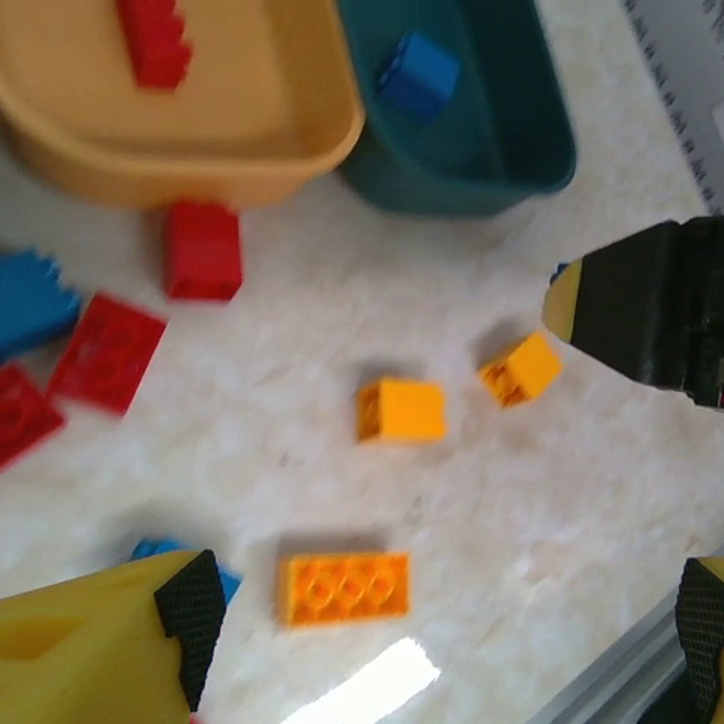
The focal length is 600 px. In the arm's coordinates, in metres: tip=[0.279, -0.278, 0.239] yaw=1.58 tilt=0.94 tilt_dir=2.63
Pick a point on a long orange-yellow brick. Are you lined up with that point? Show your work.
Long orange-yellow brick: at (346, 585)
Spot straight below the gripper: (175, 570)
Gap right in the image ~ 0.078 m
Gap up in the image ~ -0.007 m
Image right, in the arm's axes = (cos(yaw), sin(yaw)) = (cos(1.58), sin(1.58)) = (-0.009, 1.000)
Image up, in the arm's axes = (-sin(yaw), cos(yaw)) = (-1.000, -0.009)
Move = gap right * image right + gap up * image up = 0.078 * (-0.009, 1.000) + (-0.007) * (-1.000, -0.009) = (0.006, 0.078) m
New position = tip + move = (0.279, -0.278) + (0.006, 0.078) = (0.285, -0.200) m
Length of the move = sqrt(0.006**2 + 0.078**2) = 0.078 m
Lined up (within 0.02 m)? 0.078 >= 0.02, so no
